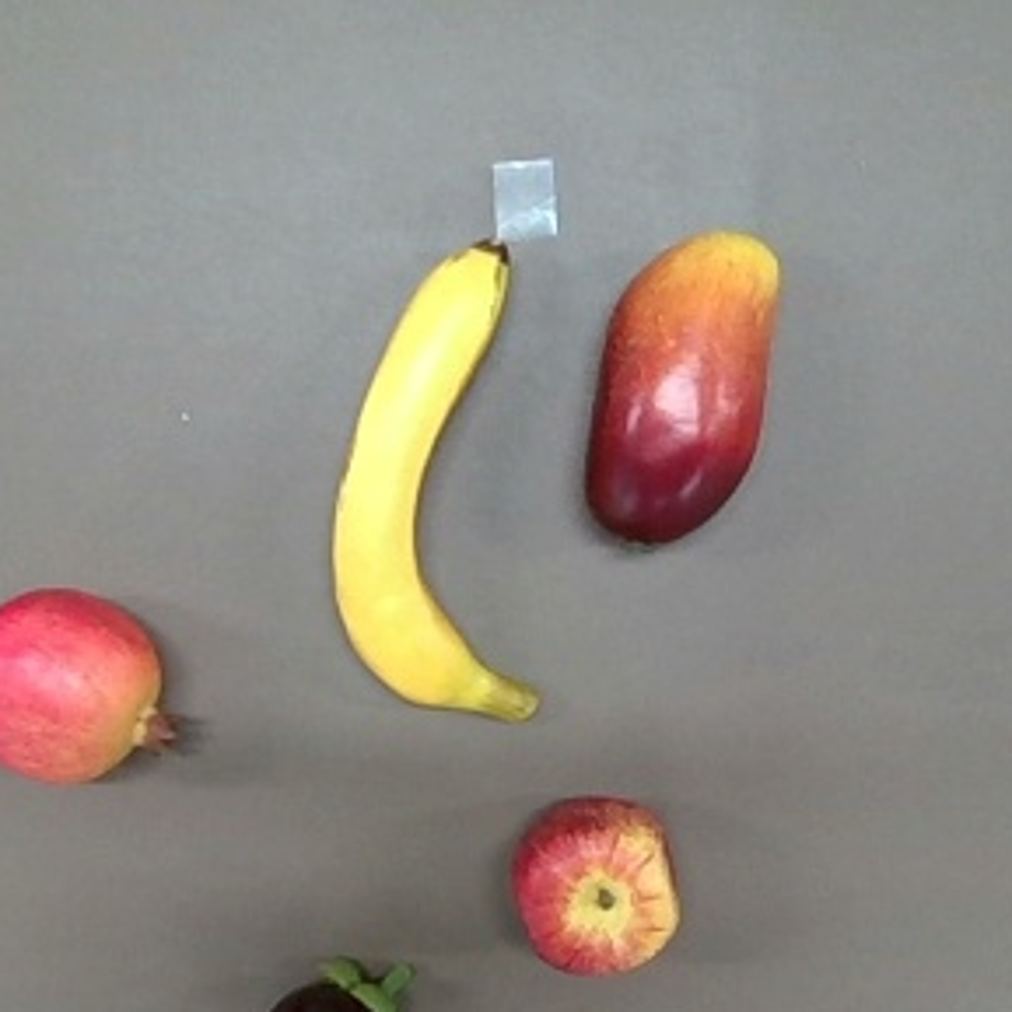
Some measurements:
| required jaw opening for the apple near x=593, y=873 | 6.1 cm |
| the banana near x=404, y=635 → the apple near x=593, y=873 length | 12.0 cm |
